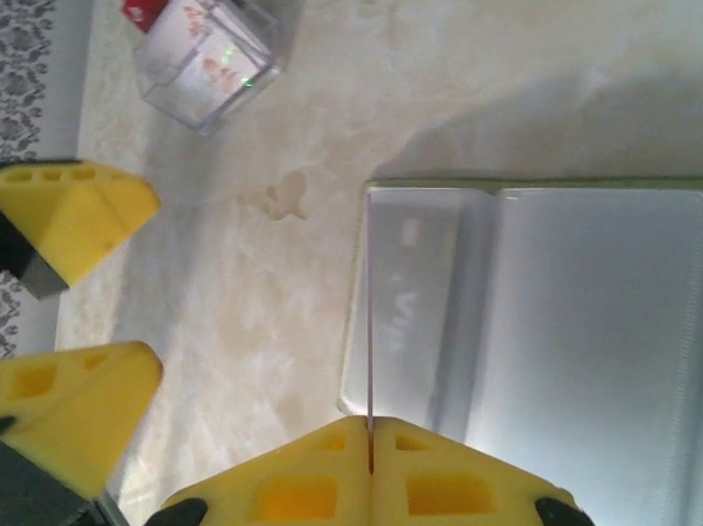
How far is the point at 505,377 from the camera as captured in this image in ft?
0.54

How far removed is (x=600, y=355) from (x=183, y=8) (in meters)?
0.28

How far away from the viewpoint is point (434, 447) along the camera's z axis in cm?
7.9

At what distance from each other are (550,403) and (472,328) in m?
0.04

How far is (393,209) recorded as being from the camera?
0.21 metres

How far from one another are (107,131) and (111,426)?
51.4 cm

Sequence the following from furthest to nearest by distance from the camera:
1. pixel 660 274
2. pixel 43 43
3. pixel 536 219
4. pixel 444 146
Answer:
pixel 43 43 > pixel 444 146 > pixel 536 219 > pixel 660 274

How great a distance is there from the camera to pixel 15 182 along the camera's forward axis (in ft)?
0.70

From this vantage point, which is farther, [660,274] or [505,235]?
[505,235]

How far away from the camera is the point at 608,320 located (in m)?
0.14

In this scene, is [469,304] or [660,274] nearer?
[660,274]

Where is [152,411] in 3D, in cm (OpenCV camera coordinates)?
(-15.8, 11.8, 41.3)

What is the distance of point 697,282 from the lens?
125mm

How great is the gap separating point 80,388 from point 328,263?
0.455ft

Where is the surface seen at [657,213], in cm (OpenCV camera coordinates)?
(8.1, -1.3, 13.3)

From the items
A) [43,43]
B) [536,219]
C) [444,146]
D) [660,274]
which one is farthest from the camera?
[43,43]

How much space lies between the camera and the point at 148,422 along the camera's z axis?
1.374 ft

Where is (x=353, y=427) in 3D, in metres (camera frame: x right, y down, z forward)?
(0.000, 0.027, 0.086)

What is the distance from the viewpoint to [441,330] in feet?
0.60

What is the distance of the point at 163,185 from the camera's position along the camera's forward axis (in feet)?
1.41

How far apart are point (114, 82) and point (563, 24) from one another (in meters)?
0.53

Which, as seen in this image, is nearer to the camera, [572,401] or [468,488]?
[468,488]

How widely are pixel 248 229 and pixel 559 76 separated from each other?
0.20 meters
